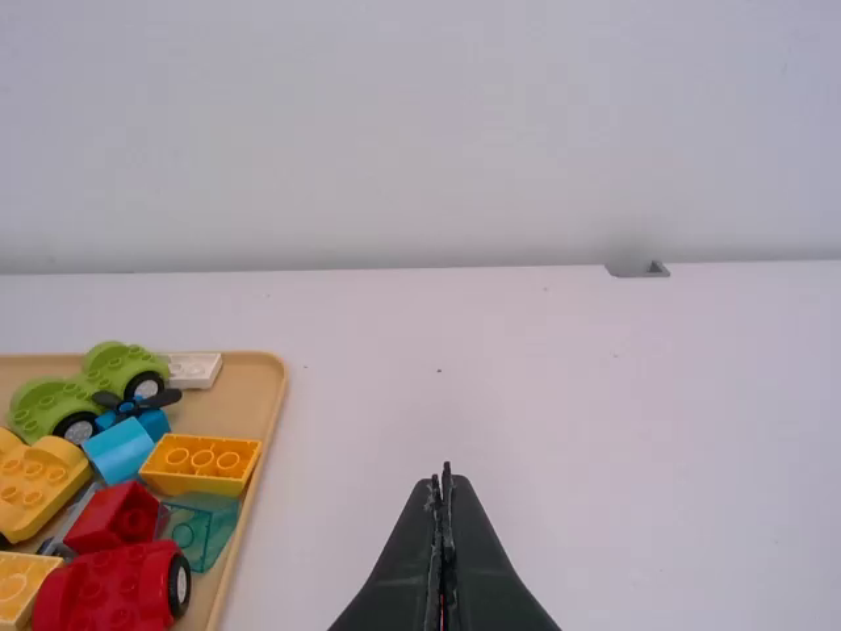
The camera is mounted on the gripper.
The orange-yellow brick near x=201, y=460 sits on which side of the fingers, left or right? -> left
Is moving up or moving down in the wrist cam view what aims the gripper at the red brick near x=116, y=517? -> In the picture, down.
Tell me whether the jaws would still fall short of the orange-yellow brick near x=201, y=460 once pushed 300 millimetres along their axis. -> no
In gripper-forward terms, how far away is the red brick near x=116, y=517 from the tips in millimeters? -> Roughly 123 millimetres ahead of the tips.
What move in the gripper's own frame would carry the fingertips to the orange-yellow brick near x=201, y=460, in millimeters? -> Shift 139 millimetres to the left, 139 millimetres down and 169 millimetres forward.
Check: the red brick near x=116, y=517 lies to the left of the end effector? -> yes
